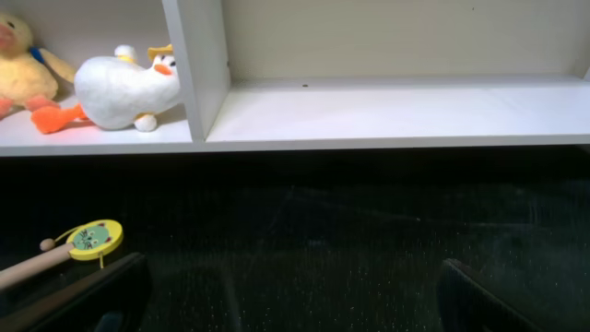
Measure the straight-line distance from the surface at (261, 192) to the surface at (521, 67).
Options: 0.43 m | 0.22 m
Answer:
0.43 m
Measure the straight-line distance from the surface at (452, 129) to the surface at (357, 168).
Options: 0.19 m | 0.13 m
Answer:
0.13 m
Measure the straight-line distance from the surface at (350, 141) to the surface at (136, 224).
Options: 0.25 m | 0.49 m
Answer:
0.25 m
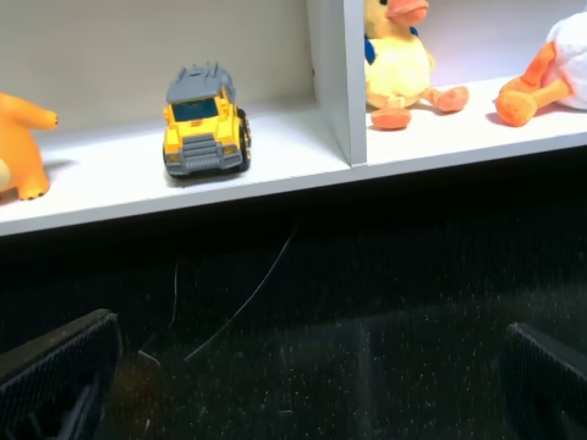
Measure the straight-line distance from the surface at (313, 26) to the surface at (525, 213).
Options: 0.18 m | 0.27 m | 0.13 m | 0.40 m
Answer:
0.27 m
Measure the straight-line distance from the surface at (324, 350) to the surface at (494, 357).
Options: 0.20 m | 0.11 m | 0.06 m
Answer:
0.11 m
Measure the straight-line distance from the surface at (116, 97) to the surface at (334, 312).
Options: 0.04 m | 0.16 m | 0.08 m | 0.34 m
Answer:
0.34 m
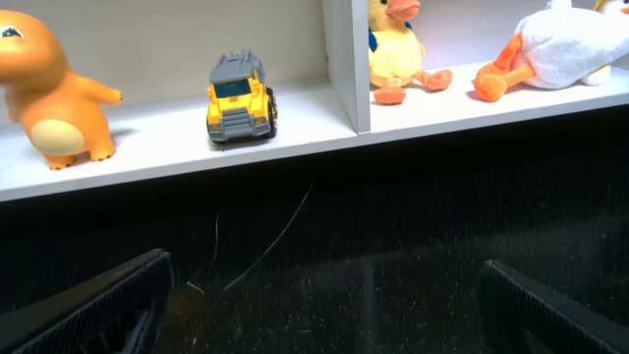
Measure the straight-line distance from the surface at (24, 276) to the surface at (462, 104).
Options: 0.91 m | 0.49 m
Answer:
0.49 m
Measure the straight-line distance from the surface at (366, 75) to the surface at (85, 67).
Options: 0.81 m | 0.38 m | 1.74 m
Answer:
0.38 m
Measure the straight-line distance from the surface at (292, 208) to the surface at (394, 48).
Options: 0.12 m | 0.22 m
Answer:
0.22 m
